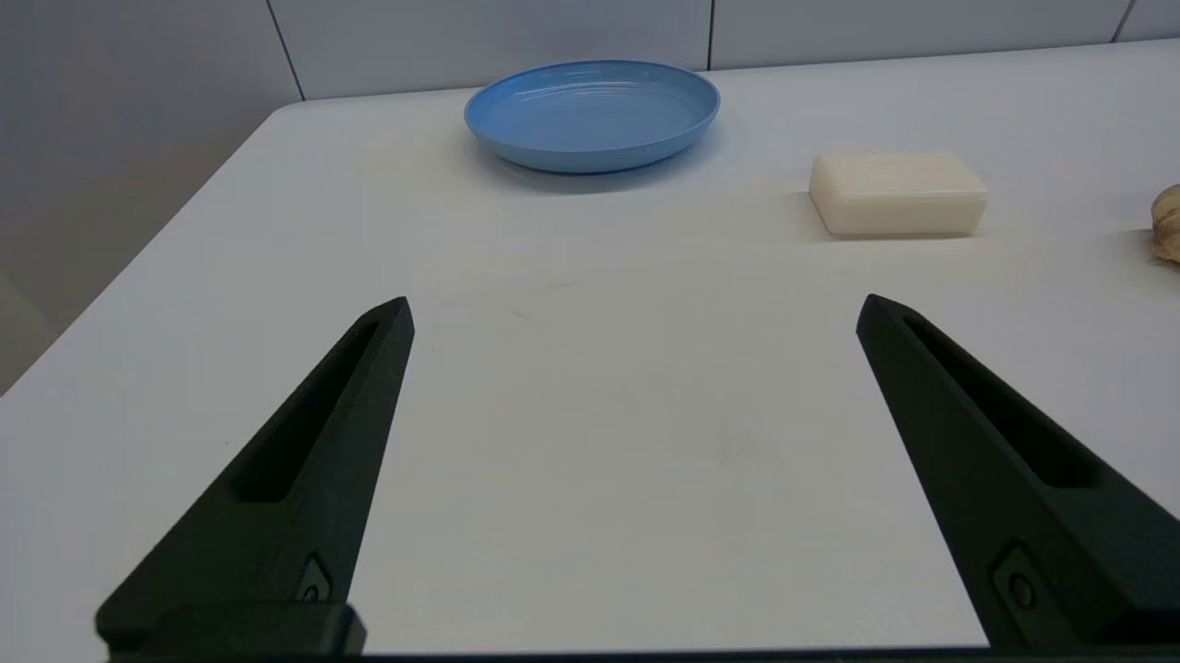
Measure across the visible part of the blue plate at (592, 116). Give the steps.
True span ≈ 19.4 cm
Edge pixels: (467, 122), (716, 111)
Apparent span = sqrt((716 - 467)^2 + (122 - 111)^2) = 249 px
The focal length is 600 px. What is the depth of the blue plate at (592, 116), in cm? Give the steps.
Distance from the camera = focal length * true span / apparent span = 600 * 19.4 / 249 = 46.7 cm
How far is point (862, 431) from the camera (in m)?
0.244
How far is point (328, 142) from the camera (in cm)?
51.2
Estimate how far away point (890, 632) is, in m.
0.184
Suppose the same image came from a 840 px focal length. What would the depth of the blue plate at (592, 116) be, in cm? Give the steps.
Distance from the camera = focal length * true span / apparent span = 840 * 19.4 / 249 = 65.4 cm
